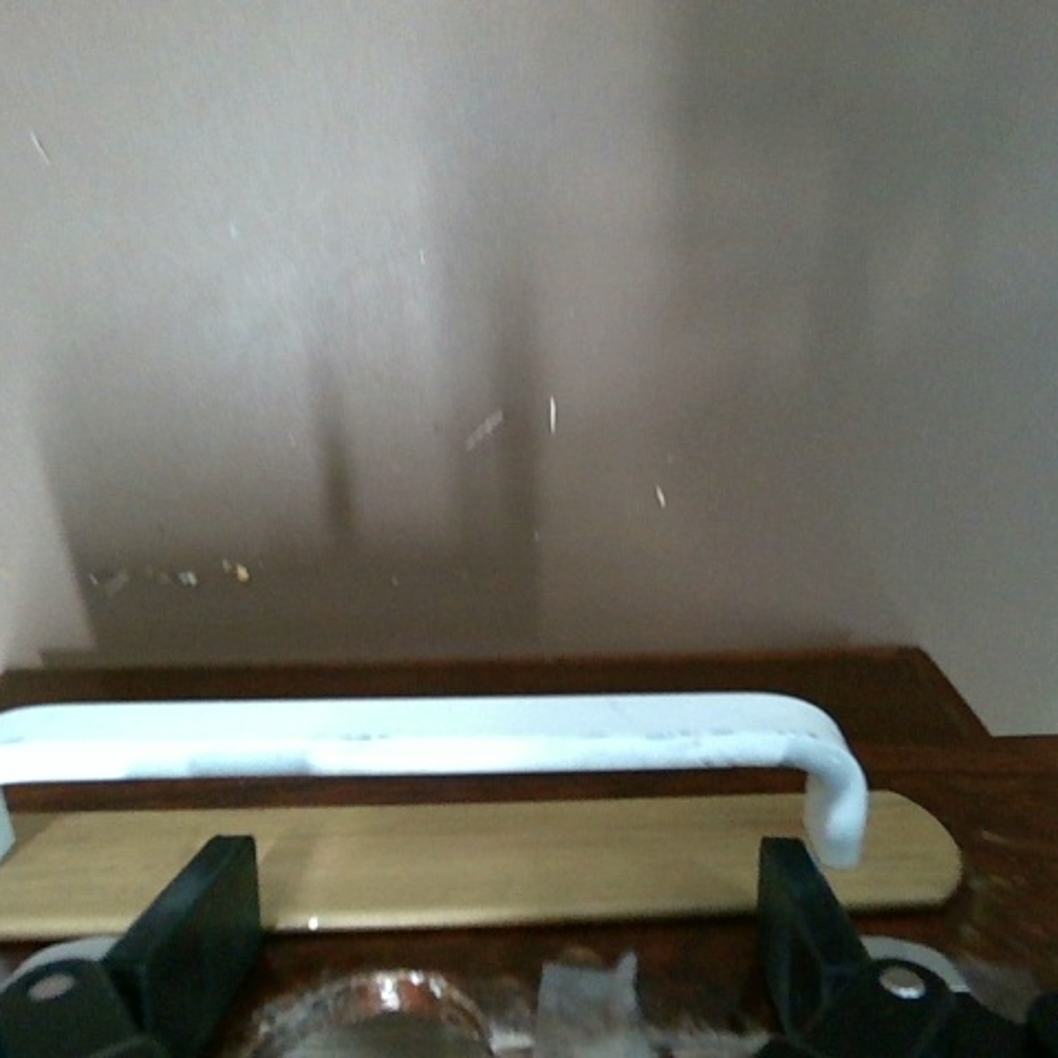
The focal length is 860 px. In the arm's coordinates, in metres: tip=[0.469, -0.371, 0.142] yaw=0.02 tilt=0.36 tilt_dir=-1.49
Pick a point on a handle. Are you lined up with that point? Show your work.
Handle: at (382, 735)
Where the gripper would land: (523, 532)
Offset right in the image ~ -0.021 m
Offset up in the image ~ 0.031 m (measured parallel to the ground, though from here the point appears below the landing spot)
Image right, in the arm's axes = (cos(yaw), sin(yaw)) = (cos(0.02), sin(0.02)) = (1.000, 0.020)
Image up, in the arm's axes = (-sin(yaw), cos(yaw)) = (-0.020, 1.000)
Move = offset right * image right + offset up * image up = -0.021 * (1.000, 0.020) + 0.031 * (-0.020, 1.000) = (-0.022, 0.031) m
Target = tip + move = (0.469, -0.371) + (-0.022, 0.031) = (0.447, -0.340) m
Distance to move = sqrt((-0.022)**2 + 0.031**2) = 0.038 m
Lined up (within 0.02 m)? 0.038 >= 0.02, so no
